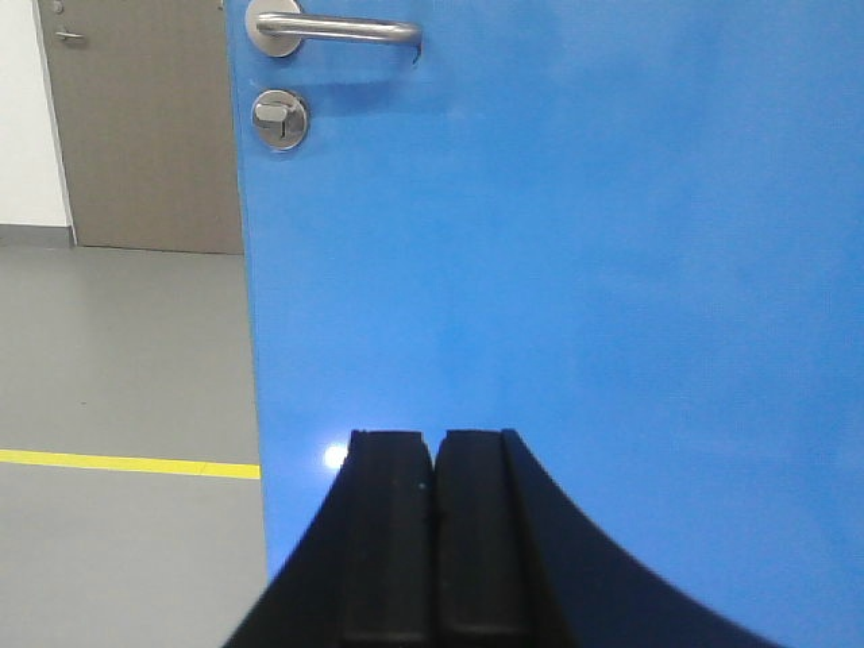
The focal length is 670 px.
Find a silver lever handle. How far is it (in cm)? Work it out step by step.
Pixel: (277, 33)
Opposite edges: (247, 28), (420, 28)
Size in the image = 420 − 247 = 173 px
True size ≈ 15.0 cm
Distance = focal length × true size / size in the image = 670 × 15.0 / 173 = 58.1 cm
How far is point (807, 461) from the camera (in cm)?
68.0
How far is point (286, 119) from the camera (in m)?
0.594
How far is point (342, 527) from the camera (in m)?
0.089
